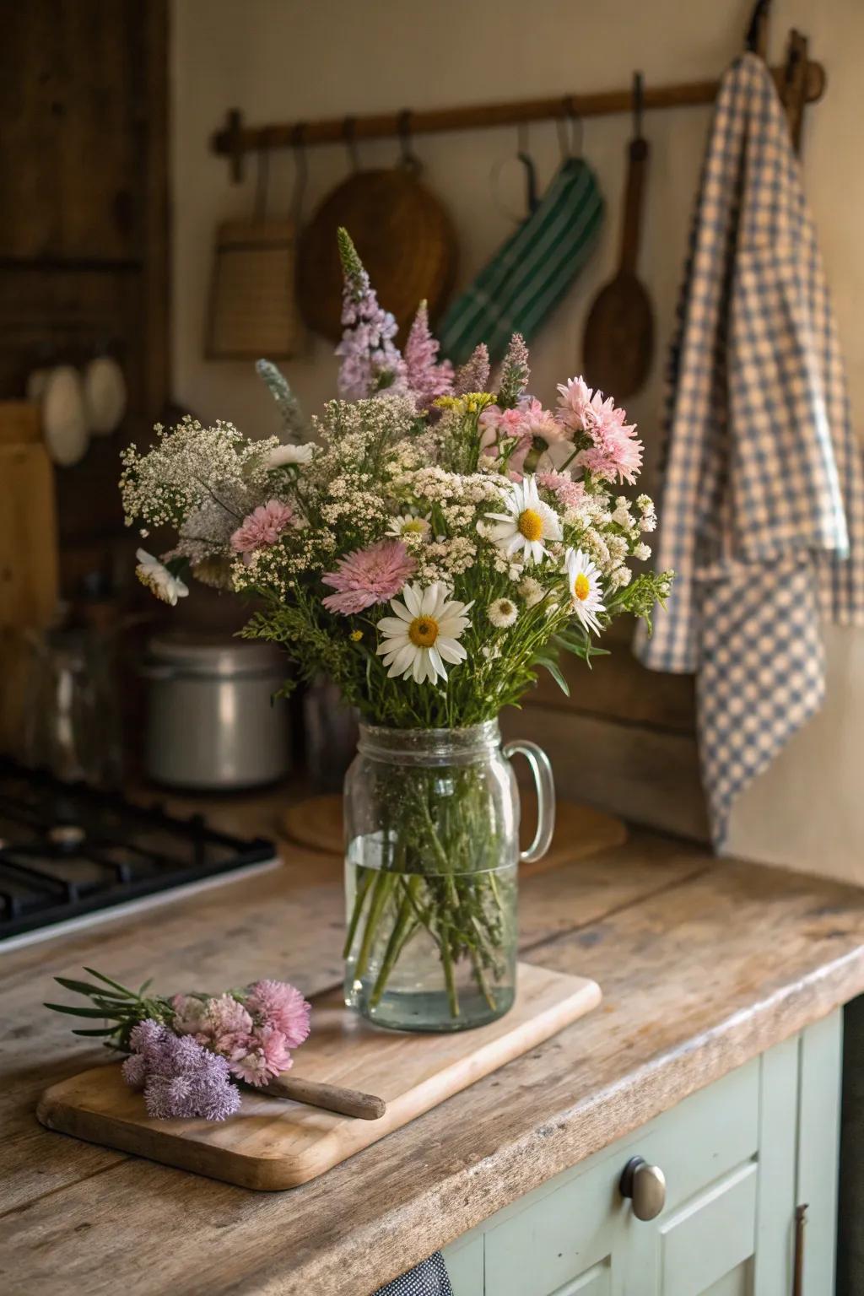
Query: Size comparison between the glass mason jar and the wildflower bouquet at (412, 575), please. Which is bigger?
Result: the wildflower bouquet
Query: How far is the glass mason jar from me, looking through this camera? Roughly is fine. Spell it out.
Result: one hundred fifty-four centimetres
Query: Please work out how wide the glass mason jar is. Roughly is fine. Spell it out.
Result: eleven centimetres
